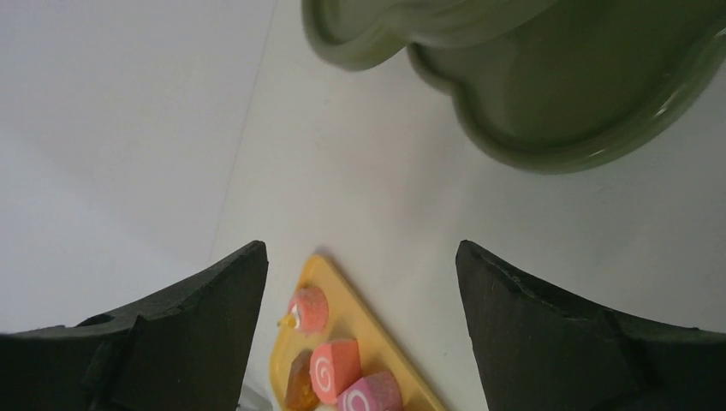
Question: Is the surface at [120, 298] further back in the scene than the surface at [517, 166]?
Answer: Yes.

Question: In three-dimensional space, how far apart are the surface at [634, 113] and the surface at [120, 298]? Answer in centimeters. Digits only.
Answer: 86.4

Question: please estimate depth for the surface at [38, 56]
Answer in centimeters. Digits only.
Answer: 50.3

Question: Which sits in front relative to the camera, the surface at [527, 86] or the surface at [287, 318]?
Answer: surface at [527, 86]

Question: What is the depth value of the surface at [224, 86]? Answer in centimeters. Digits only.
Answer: 64.8

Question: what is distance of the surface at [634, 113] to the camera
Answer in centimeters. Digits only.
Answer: 20.8

